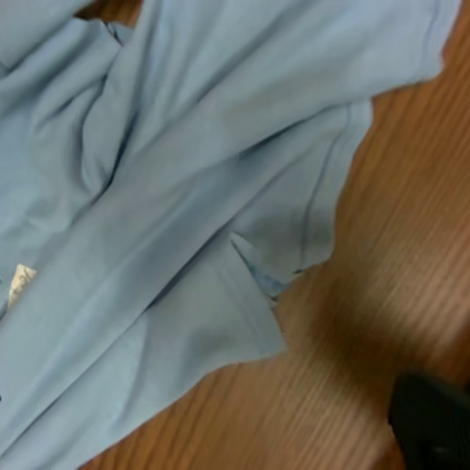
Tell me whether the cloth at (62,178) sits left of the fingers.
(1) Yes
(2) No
(1)
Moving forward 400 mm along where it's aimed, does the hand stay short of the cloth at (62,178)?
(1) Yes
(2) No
(2)
